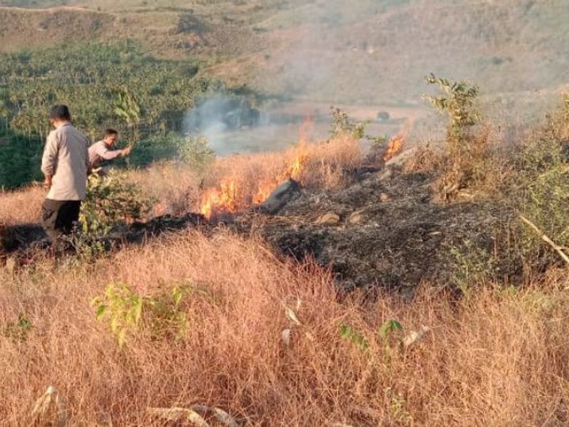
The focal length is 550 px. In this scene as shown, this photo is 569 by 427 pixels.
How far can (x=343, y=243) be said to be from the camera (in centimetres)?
514

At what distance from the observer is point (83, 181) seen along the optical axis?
545cm

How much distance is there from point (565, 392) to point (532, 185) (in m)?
3.43

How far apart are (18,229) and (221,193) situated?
10.4 ft

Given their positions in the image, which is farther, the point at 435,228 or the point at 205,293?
the point at 435,228

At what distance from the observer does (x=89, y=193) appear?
652 cm

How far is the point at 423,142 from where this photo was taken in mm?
8828

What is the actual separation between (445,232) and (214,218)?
3596mm

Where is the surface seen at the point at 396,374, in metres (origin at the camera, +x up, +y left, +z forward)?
(-0.75, -0.52, 2.54)

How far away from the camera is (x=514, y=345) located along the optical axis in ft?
8.48

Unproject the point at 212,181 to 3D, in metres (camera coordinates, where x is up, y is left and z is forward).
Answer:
(0.62, 1.42, 10.76)

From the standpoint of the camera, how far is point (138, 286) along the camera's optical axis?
355cm

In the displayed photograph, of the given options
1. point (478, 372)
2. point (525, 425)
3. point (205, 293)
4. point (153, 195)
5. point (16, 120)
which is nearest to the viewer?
point (525, 425)

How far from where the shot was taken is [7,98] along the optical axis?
52.9m

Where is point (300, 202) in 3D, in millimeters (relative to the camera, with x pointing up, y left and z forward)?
(155, -220, 7432)

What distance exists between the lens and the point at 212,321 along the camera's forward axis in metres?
2.98

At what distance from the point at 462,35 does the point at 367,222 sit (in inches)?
1915

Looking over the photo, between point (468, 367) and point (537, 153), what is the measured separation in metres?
3.89

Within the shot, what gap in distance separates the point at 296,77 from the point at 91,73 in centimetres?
2606

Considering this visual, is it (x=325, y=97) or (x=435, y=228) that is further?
(x=325, y=97)

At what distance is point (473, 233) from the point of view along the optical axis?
4784 millimetres

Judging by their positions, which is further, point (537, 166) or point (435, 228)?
point (537, 166)

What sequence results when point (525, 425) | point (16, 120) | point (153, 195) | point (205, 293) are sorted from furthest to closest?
point (16, 120), point (153, 195), point (205, 293), point (525, 425)
